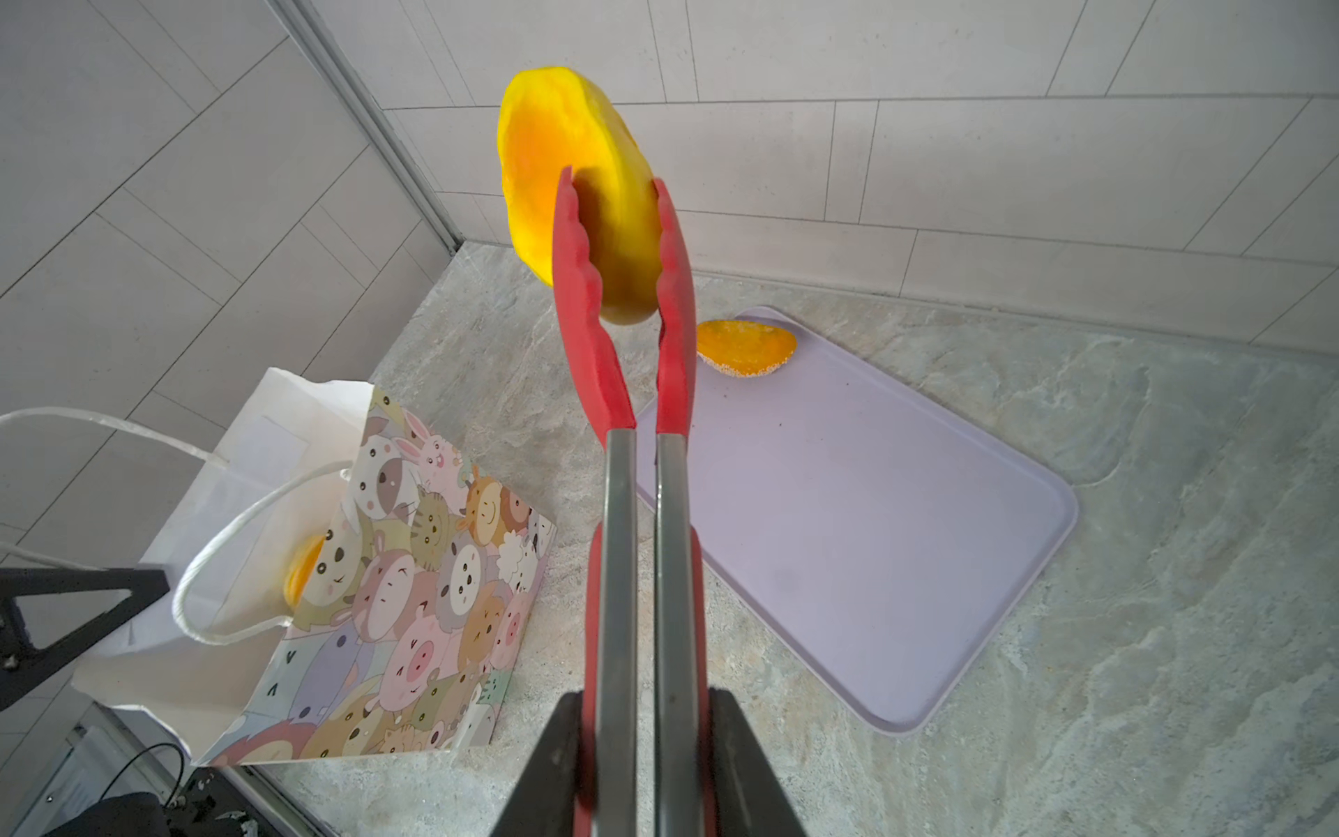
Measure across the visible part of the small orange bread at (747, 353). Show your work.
Physical size: about 5.7 cm
Opposite edges: (747, 321), (747, 376)
Size in pixels = 376 - 321 = 55 px
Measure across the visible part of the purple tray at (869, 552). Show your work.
Physical size: about 26.9 cm
Opposite edges: (758, 615), (924, 396)
Size in pixels = sqrt((924 - 758)^2 + (615 - 396)^2) = 275 px
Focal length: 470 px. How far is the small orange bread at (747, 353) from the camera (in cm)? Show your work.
Depth = focal length * physical size / size in pixels = 470 * 5.7 / 55 = 48.7 cm
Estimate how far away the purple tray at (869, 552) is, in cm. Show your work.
Depth = focal length * physical size / size in pixels = 470 * 26.9 / 275 = 46.0 cm
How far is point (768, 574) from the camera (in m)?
0.448
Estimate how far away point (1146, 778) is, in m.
0.331
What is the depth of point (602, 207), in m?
0.131
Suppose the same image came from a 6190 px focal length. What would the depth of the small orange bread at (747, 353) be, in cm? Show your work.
Depth = focal length * physical size / size in pixels = 6190 * 5.7 / 55 = 641.5 cm
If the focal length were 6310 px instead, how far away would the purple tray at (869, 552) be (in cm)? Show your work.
Depth = focal length * physical size / size in pixels = 6310 * 26.9 / 275 = 617.2 cm
